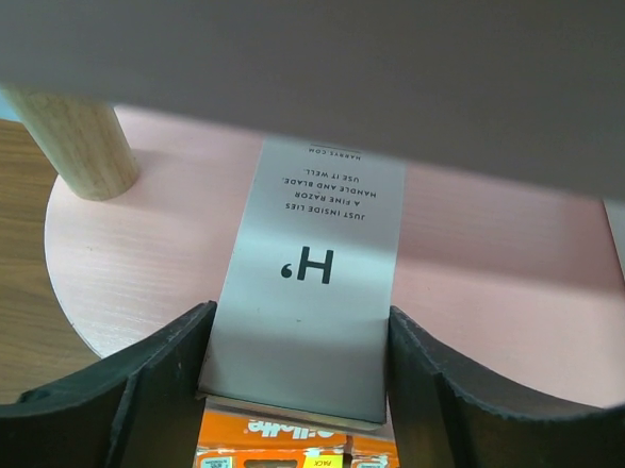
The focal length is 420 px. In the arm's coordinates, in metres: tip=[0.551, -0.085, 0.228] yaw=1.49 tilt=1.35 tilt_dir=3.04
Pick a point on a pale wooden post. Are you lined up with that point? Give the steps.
Pale wooden post: at (76, 131)
Where the gripper would land if lowered vertically: (298, 314)
Offset right in the picture ≈ -0.082 m
Offset up in the picture ≈ 0.054 m
Picture right, in the arm's axes = (cos(yaw), sin(yaw)) = (cos(1.49), sin(1.49)) = (0.081, 0.997)
Picture up, in the arm's axes = (-sin(yaw), cos(yaw)) = (-0.997, 0.081)
Move = offset right × picture right + offset up × picture up = -0.082 × (0.081, 0.997) + 0.054 × (-0.997, 0.081) = (-0.060, -0.077) m
New position = tip + move = (0.551, -0.085) + (-0.060, -0.077) = (0.491, -0.162) m
Length of the move = √((-0.060)² + (-0.077)²) = 0.098 m
Lined up (within 0.02 m)? 0.098 ≥ 0.02, so no
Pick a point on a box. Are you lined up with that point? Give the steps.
Box: at (242, 450)
Where the gripper would land if lowered vertically: (298, 314)
Offset right in the picture ≈ -0.025 m
Offset up in the picture ≈ -0.037 m
Picture right, in the arm's axes = (cos(yaw), sin(yaw)) = (cos(1.49), sin(1.49)) = (0.081, 0.997)
Picture up, in the arm's axes = (-sin(yaw), cos(yaw)) = (-0.997, 0.081)
Move = offset right × picture right + offset up × picture up = -0.025 × (0.081, 0.997) + (-0.037) × (-0.997, 0.081) = (0.035, -0.028) m
New position = tip + move = (0.551, -0.085) + (0.035, -0.028) = (0.586, -0.113) m
Length of the move = √(0.035² + (-0.028)²) = 0.045 m
Lined up (within 0.02 m)? 0.045 ≥ 0.02, so no
